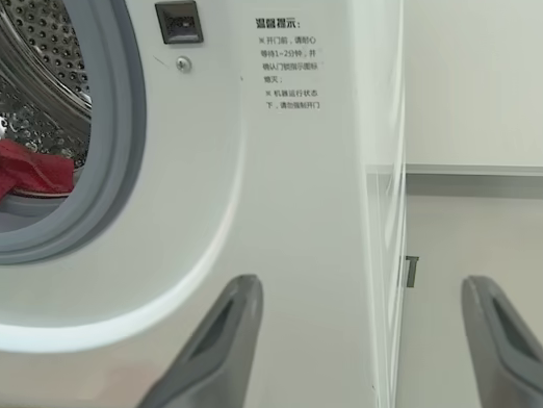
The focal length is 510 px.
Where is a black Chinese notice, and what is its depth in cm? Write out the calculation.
Location: (284, 43)
Edges: (260, 66), (319, 62)
Apparent size = √((319 − 260)² + (66 − 62)²) = 59 px
True size ≈ 3.0 cm
Depth = focal length × true size ÷ apparent size = 510 × 3.0 ÷ 59 = 25.9 cm
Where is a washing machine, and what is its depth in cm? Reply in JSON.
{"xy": [136, 19], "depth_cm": 26.6}
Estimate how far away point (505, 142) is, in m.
0.867
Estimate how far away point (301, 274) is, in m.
0.332
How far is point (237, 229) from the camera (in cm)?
31.5
